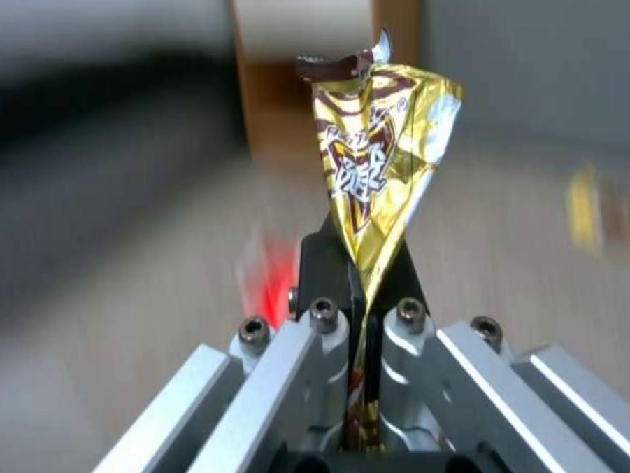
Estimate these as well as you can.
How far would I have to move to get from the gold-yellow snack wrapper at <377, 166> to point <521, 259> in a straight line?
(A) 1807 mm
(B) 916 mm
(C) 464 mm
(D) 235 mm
(C)
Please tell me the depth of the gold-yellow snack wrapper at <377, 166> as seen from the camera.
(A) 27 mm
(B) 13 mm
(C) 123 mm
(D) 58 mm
(C)
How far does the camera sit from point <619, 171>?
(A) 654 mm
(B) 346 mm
(A)
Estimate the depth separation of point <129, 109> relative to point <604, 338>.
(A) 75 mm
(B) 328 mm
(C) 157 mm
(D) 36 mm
(B)
